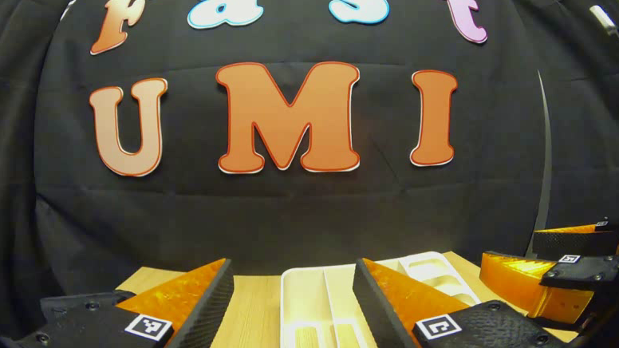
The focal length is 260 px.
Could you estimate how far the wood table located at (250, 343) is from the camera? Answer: Looks like 0.443 m.
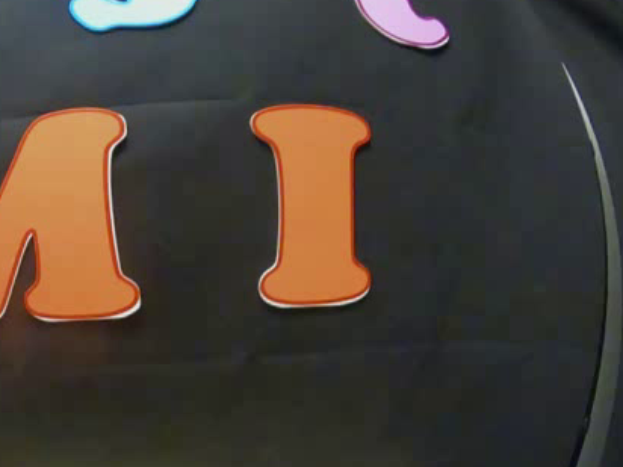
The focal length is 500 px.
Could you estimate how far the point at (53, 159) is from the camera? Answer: Looks like 0.515 m.
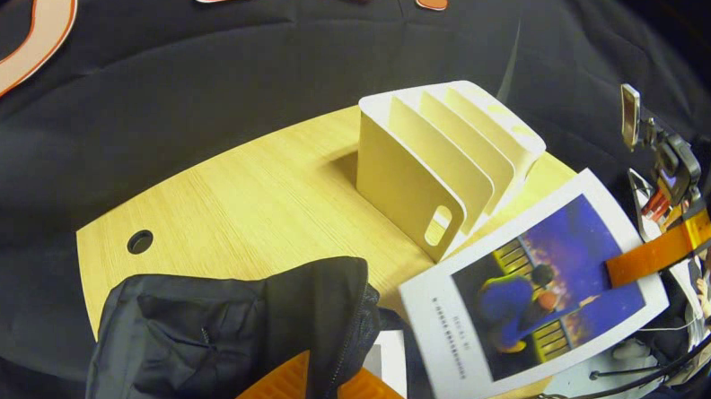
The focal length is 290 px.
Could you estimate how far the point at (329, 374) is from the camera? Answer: Looks like 0.104 m.
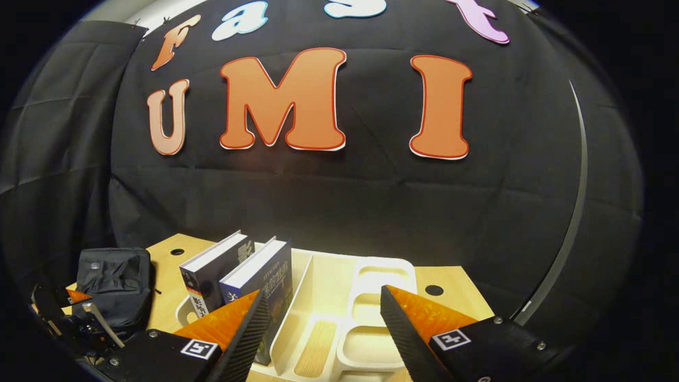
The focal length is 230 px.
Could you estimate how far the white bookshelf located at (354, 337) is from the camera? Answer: Looks like 0.222 m.
